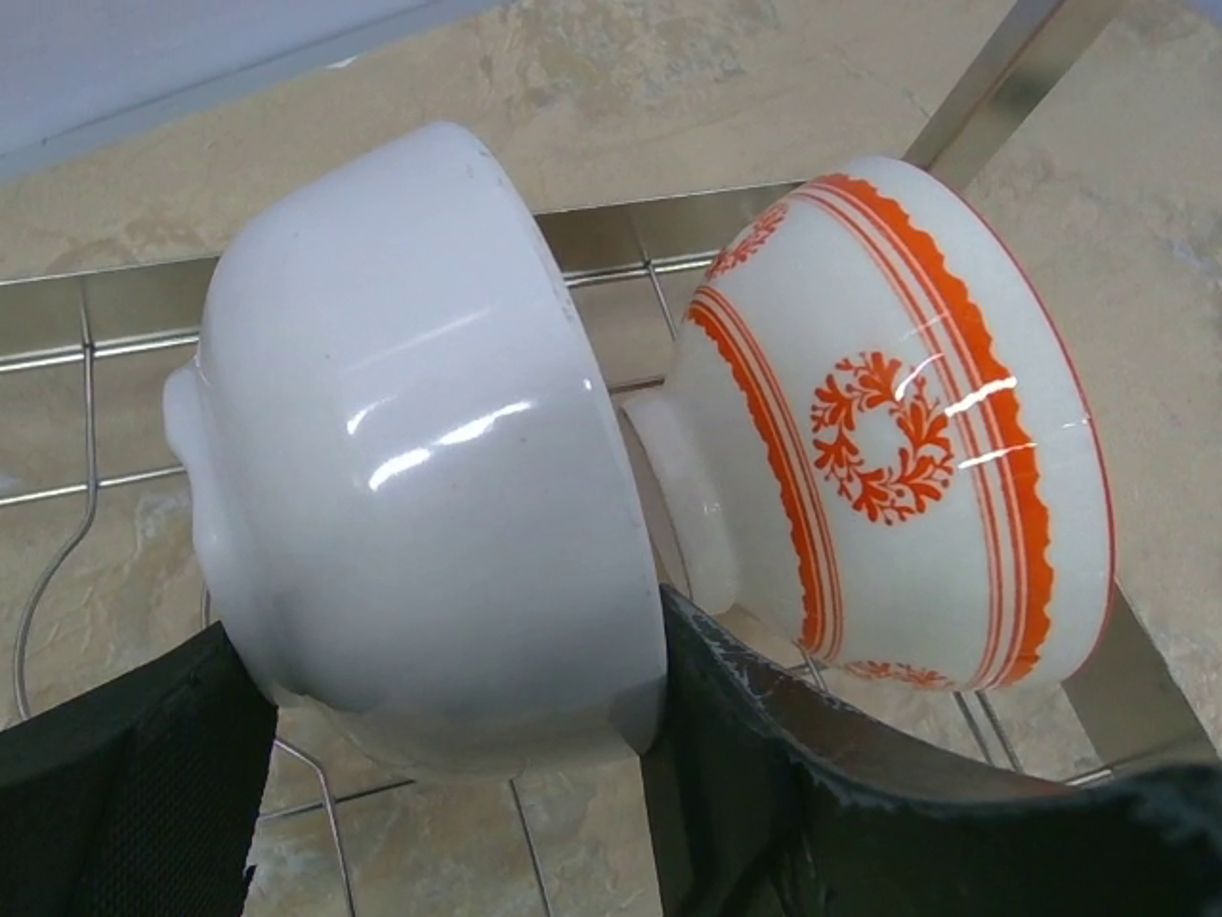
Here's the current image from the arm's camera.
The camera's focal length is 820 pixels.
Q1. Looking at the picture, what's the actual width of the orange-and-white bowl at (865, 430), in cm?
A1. 6.9 cm

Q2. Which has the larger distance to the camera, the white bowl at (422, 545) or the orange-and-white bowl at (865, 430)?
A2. the orange-and-white bowl

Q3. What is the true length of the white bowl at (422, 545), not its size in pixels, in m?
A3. 0.083 m

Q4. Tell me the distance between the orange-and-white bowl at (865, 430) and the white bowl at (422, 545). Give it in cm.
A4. 7.6 cm

